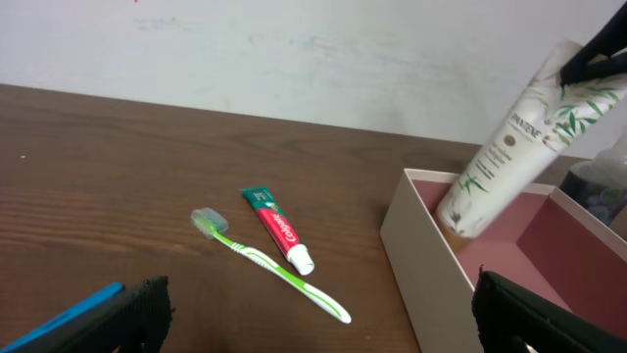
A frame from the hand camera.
lateral delta fingertips to the toothpaste at <258, 195>
A: left by 68 mm B: right by 68 mm
=> A
lateral delta fingertips to the toothbrush at <210, 222>
A: right by 108 mm B: left by 108 mm
=> B
lateral delta fingertips to the tube at <554, 113>
A: right by 178 mm B: left by 178 mm
=> A
how far do the fingers have to go forward to get to the toothpaste at <258, 195>
A: 361 mm B: 257 mm C: 507 mm
=> B
After going 90 mm forward, am I still short of the toothbrush at <210, 222>?
A: No B: Yes
=> B
